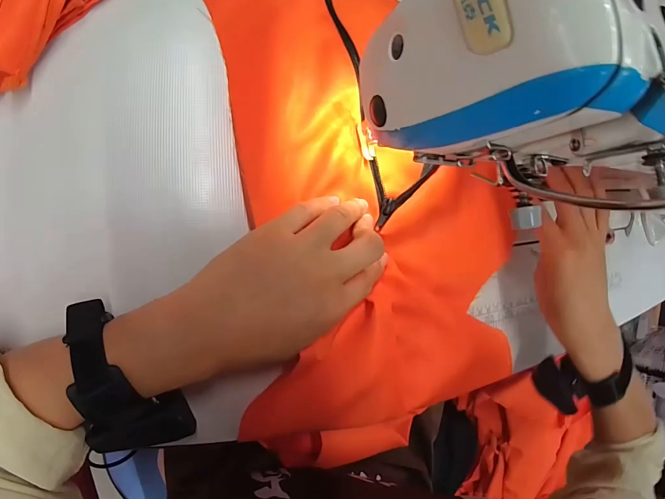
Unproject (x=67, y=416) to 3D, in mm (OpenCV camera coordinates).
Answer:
(-136, 93, 162)

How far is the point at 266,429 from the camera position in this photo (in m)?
0.27

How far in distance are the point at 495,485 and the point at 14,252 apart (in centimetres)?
76.8

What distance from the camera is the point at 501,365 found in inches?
13.02

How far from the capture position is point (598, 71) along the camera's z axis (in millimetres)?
88

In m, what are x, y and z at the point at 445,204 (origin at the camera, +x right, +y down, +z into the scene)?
(0.090, -0.035, 0.304)

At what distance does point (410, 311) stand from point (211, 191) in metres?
0.16

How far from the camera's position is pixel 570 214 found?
0.26 m

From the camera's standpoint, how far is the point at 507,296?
347mm

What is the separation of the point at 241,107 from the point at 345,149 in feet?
0.26

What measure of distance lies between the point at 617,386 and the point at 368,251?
9.80 inches

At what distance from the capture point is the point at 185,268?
247 millimetres

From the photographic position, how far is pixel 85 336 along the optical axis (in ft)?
0.58

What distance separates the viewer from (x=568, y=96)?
100 mm

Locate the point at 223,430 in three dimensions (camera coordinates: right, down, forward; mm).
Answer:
(-73, 131, 255)

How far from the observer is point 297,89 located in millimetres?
251

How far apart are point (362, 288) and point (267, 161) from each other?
0.10 meters
